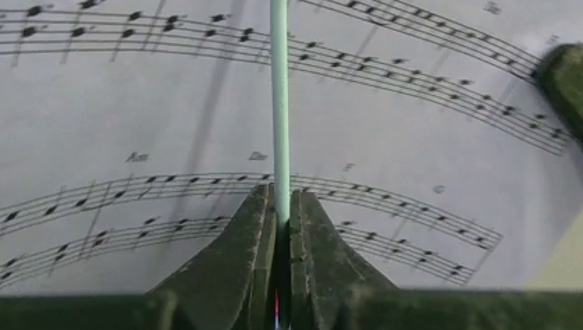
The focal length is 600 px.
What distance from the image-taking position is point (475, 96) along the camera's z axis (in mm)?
161

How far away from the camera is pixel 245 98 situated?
0.141 metres

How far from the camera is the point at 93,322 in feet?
0.114

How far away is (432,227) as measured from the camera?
18.6 centimetres

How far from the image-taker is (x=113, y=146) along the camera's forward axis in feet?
0.426

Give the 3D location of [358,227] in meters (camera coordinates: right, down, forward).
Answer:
(0.020, 0.018, 0.179)

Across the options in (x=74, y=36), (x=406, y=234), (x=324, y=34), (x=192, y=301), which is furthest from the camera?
(x=406, y=234)

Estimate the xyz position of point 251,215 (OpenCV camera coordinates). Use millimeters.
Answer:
(-8, 10, 124)

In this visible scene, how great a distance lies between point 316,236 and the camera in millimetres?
111

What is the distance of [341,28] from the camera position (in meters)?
0.134

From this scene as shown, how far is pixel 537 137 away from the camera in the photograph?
0.174 meters

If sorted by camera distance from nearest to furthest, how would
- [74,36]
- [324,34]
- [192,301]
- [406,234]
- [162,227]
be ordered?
[192,301]
[74,36]
[324,34]
[162,227]
[406,234]

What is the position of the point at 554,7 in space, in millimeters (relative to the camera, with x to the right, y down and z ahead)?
(68, -41, 152)

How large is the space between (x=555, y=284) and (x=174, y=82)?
1.780 ft

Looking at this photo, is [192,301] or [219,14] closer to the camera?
[192,301]

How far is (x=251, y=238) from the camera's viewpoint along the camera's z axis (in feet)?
0.361

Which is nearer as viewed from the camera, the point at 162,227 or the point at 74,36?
the point at 74,36

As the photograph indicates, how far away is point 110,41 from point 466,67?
9.0 centimetres

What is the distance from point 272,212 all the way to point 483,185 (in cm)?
7.9

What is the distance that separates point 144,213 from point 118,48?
4.8cm

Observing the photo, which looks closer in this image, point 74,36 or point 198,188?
point 74,36

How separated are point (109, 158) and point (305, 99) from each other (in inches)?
1.88

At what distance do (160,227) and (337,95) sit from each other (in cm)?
5.6
